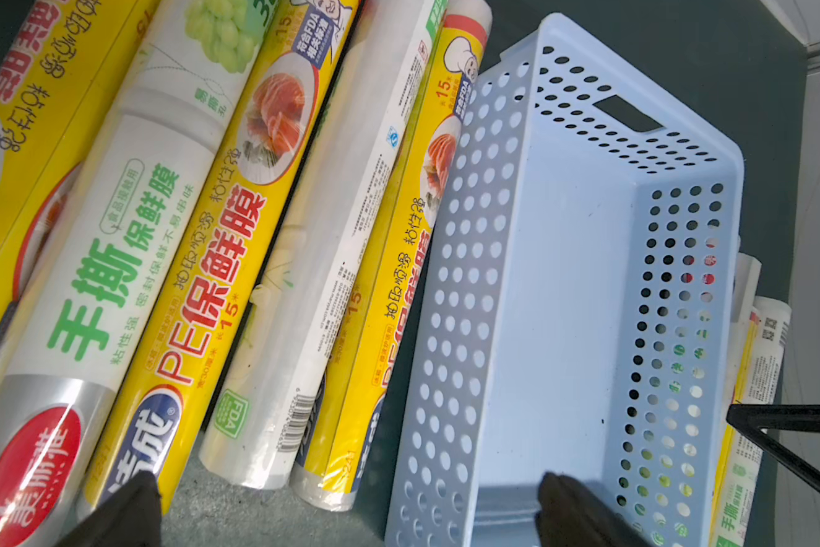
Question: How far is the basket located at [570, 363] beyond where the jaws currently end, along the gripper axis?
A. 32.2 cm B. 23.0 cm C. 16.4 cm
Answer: B

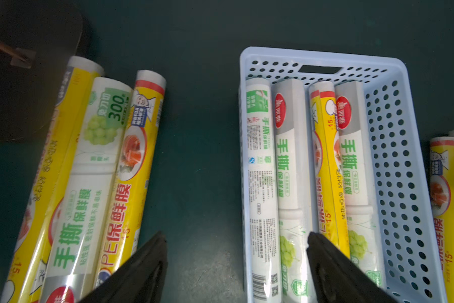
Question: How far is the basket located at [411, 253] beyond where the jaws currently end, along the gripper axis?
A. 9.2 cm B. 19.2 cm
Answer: A

